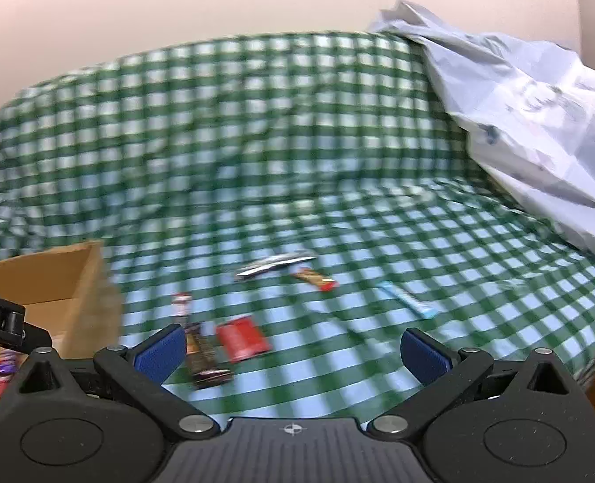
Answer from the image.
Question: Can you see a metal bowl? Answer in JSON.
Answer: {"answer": false}

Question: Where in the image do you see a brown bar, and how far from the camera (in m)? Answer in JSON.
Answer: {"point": [205, 357], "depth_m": 0.405}

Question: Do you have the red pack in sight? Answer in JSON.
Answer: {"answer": true}

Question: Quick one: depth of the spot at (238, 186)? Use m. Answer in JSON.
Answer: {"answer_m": 0.754}

